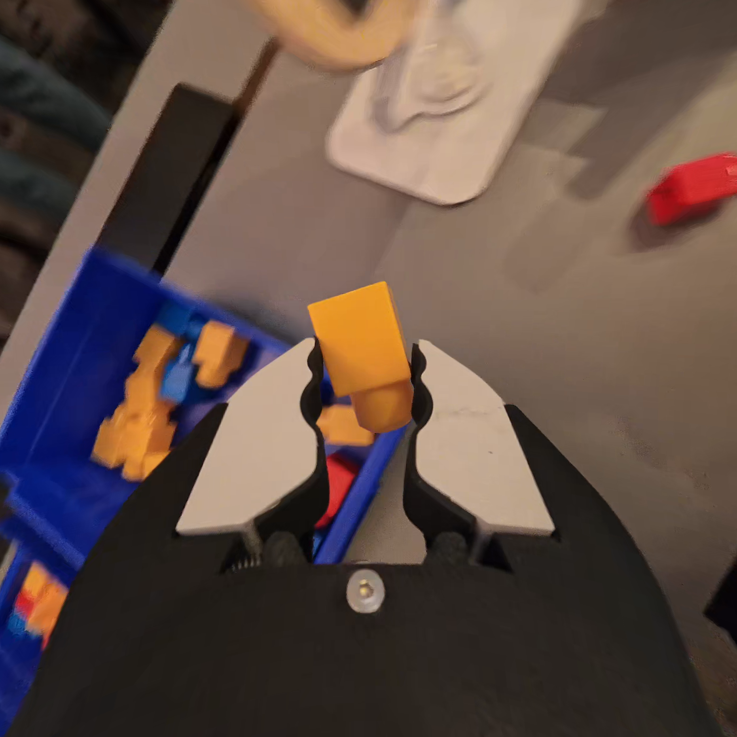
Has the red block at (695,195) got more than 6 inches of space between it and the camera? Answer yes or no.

yes

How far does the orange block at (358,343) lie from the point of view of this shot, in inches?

4.8 inches

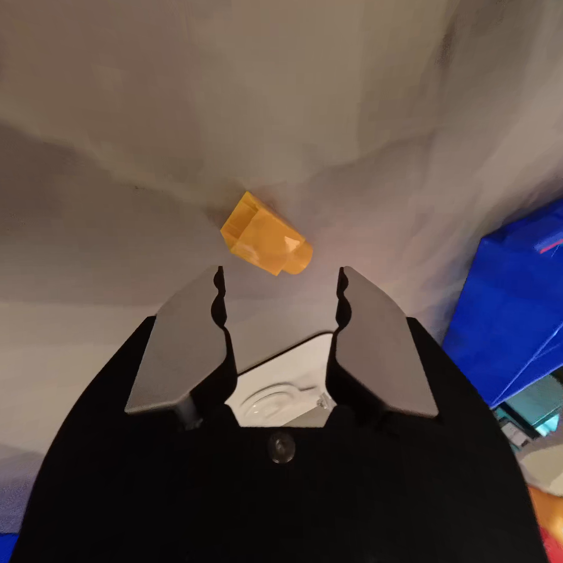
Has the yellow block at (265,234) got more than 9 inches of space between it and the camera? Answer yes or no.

no

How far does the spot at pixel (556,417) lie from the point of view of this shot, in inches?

144.2 inches

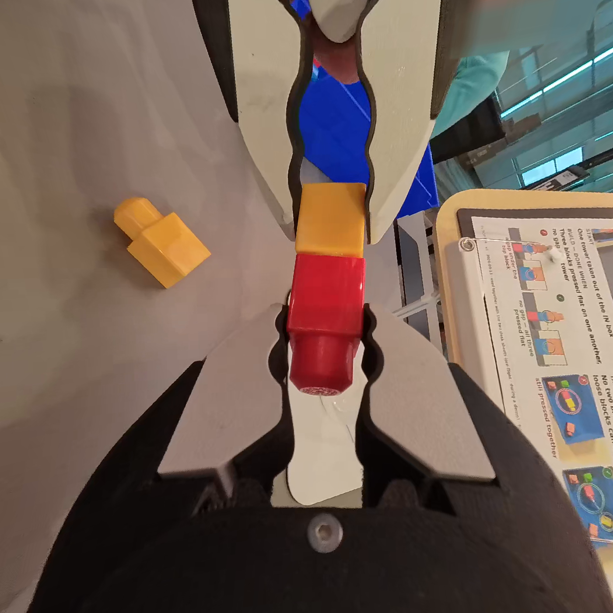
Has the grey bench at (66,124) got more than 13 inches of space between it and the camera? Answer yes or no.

no

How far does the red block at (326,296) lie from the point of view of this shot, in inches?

4.9 inches

